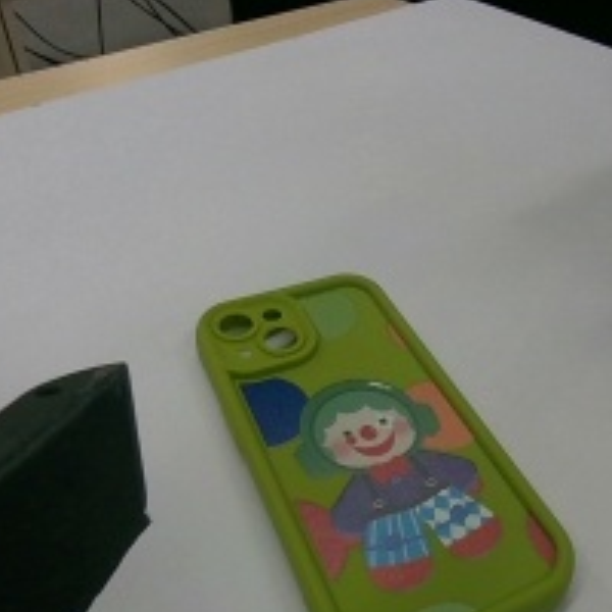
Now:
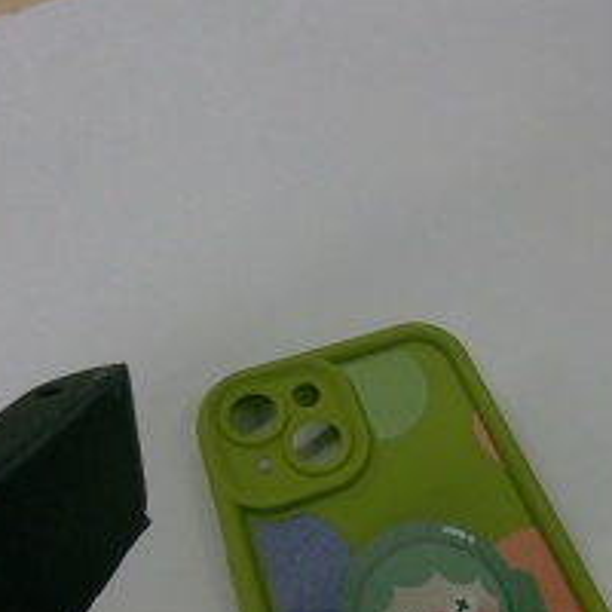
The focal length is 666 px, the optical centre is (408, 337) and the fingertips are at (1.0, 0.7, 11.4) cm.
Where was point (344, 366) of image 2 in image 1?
[299, 300]
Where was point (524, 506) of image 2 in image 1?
[424, 370]
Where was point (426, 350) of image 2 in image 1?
[355, 290]
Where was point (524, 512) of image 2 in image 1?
[424, 374]
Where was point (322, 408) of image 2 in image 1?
[284, 321]
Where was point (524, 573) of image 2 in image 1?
[424, 404]
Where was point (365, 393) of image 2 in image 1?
[314, 313]
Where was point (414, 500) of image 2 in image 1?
[349, 368]
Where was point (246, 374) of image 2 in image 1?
[230, 303]
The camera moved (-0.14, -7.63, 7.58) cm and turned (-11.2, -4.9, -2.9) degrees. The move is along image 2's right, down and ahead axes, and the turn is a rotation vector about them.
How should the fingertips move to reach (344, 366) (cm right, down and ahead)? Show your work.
In image 1: (299, 300)
Lens distortion: small
With the camera's turn undone = (299, 300) rotated by (11.2, 4.9, 2.9) degrees = (360, 163)
Parallax in y = 163 - 366 = -203 px
Pixels from centre = 163 - 337 = -174 px
Depth = (focal length * move down - pixels from centre * move ahead) / parallax = (666 * (-7.63) - (-174) * 7.58) / (-203) = (-5081.58 - (-1318.92)) / (-203) = -3762.66 / (-203) = 18.5 cm
Right of the camera = (x - centre x) * depth / focal length = (344 - 408) * 18.5 / 666 = -1.8 cm
Down from the camera = (y - centre y) * depth / focal length = (366 - 337) * 18.5 / 666 = 0.8 cm
From the fingertips = (right, down, depth) - fingertips = (-1.8, 0.8, 18.5) - (1.0, 0.7, 11.4) = (-2.8, 0.1, 7.1) cm
Would closing now pinch that exact spot? no
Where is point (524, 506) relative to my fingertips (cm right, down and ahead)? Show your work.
In image 1: (424, 370)
Lens distortion: small
With the camera's turn undone = (424, 370) rotated by (11.2, 4.9, 2.9) degrees = (483, 241)
Parallax in y = 241 - 506 = -265 px
Pixels from centre = 241 - 337 = -96 px
Depth = (focal length * move down - pixels from centre * move ahead) / parallax = (666 * (-7.63) - (-96) * 7.58) / (-265) = (-5081.58 - (-727.68)) / (-265) = -4353.9 / (-265) = 16.4 cm
Right of the camera = (x - centre x) * depth / focal length = (524 - 408) * 16.4 / 666 = 2.9 cm
Down from the camera = (y - centre y) * depth / focal length = (506 - 337) * 16.4 / 666 = 4.2 cm
From the fingertips = (right, down, depth) - fingertips = (2.9, 4.2, 16.4) - (1.0, 0.7, 11.4) = (1.9, 3.5, 5.0) cm
Would closing now pinch that exact spot? no
